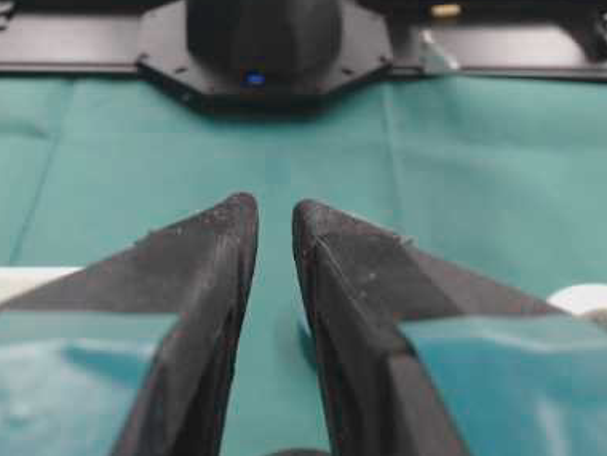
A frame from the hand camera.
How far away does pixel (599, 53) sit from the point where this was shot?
85.6 cm
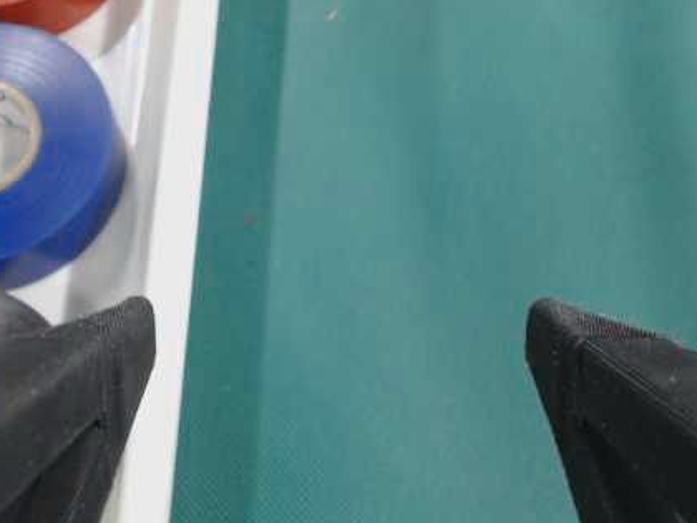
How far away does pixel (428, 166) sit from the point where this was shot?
29.2 cm
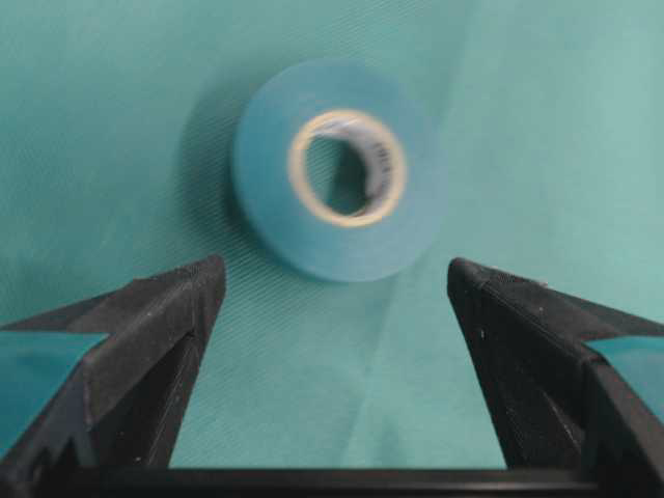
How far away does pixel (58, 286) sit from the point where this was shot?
18.4 cm
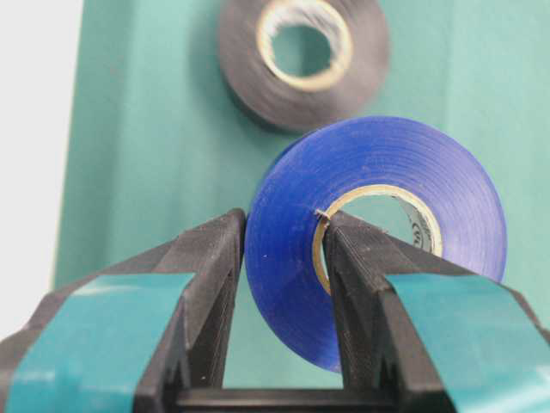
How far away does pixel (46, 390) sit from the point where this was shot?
7.0 cm
